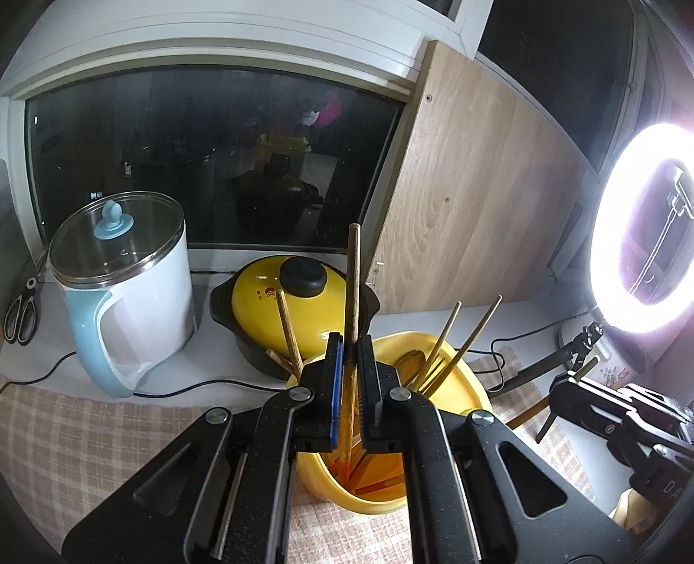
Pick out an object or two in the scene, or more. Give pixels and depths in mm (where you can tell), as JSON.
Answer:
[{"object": "yellow holder", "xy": [469, 391], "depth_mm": 187}, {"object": "long chopstick", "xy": [354, 282]}]

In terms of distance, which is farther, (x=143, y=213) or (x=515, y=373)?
(x=515, y=373)

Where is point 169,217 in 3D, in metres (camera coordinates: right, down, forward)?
(-0.186, -0.061, 0.229)

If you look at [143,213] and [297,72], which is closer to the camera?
[143,213]

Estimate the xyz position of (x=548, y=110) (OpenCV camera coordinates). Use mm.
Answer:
(440, -360, 373)

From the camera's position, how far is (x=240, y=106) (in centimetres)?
27.5

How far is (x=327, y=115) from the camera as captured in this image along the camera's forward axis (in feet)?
1.05

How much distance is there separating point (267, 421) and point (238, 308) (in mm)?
206

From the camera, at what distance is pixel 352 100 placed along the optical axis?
12.34 inches

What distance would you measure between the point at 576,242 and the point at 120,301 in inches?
47.35

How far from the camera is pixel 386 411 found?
7.6 cm

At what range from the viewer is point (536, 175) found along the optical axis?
0.38 metres

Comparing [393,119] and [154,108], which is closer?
[154,108]

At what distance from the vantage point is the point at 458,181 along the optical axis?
1.093ft

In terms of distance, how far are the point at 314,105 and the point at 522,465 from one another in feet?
1.29

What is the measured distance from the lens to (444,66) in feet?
0.77

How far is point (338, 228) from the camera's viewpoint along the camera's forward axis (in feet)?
1.51

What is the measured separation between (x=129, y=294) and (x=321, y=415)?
20.2 cm
